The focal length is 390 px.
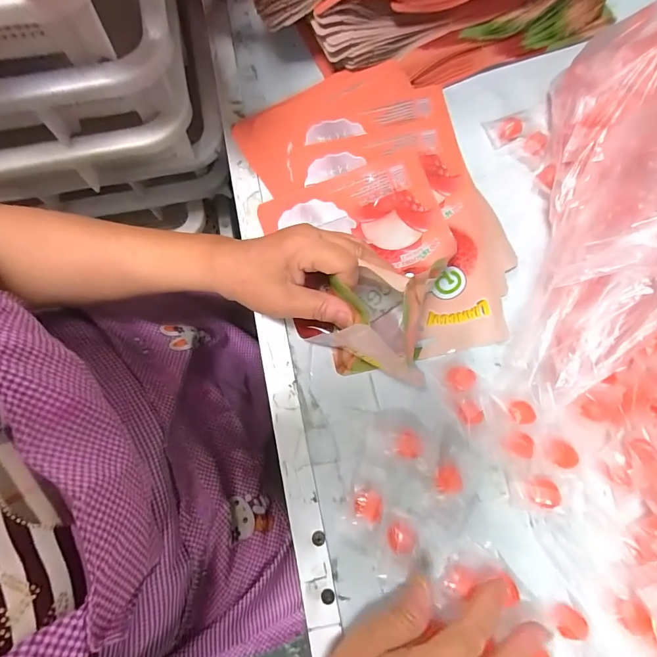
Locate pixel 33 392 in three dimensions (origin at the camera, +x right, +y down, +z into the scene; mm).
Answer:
(-151, 33, 198)

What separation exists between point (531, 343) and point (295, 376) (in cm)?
18.7

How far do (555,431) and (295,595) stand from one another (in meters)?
0.265

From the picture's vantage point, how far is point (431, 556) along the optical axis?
0.956ft

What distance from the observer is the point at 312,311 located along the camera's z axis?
28.6 centimetres

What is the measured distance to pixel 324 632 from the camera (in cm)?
27.8

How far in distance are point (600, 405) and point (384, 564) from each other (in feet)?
0.678

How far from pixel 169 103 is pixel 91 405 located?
0.279 m

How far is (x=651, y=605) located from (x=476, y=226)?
302 mm

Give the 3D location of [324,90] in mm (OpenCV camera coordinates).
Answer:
(-3, -231, 375)

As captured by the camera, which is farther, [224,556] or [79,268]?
[224,556]

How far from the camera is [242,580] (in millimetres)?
338

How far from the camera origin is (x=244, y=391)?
0.465m

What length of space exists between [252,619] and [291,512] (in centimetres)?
12.1

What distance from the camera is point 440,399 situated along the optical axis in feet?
1.069

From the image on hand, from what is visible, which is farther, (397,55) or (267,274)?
(397,55)

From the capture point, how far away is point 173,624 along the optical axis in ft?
0.999

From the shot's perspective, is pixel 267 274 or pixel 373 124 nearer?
pixel 267 274

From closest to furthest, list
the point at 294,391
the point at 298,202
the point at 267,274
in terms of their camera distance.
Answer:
the point at 267,274 < the point at 294,391 < the point at 298,202

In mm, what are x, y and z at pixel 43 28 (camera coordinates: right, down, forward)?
(-199, -209, 270)

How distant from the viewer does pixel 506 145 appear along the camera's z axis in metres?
0.381

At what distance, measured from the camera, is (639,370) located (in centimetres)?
30.1

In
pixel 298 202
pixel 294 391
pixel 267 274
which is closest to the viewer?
pixel 267 274
